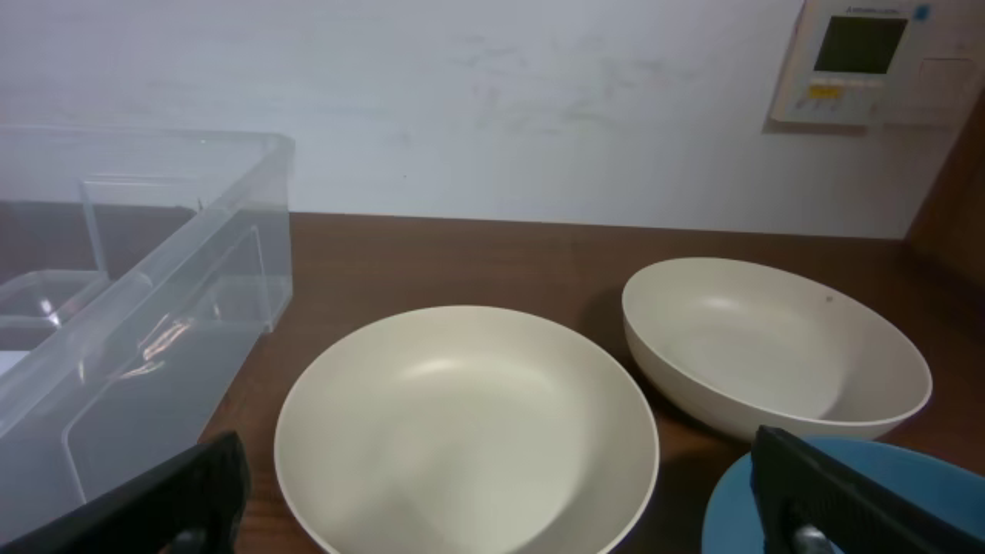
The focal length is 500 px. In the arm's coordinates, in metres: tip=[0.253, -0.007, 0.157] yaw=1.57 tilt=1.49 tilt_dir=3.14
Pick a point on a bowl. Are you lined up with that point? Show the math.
Bowl: pixel (761, 348)
Spot straight below the gripper: below the picture
Gap right in the picture ≈ 0.235 m
Gap up in the picture ≈ 0.270 m
Picture right, in the arm's axes = (cos(yaw), sin(yaw)) = (cos(1.57), sin(1.57)) = (0.001, 1.000)
Picture up, in the arm's axes = (-sin(yaw), cos(yaw)) = (-1.000, 0.001)
Move = gap right × picture right + gap up × picture up = 0.235 × (0.001, 1.000) + 0.270 × (-1.000, 0.001) = (-0.270, 0.235) m
Goal = tip + move = (0.253, -0.007) + (-0.270, 0.235) = (-0.017, 0.228) m
Length of the move = √((-0.270)² + 0.235²) = 0.358 m
Lined up (within 0.02 m)? 0.358 ≥ 0.02, so no
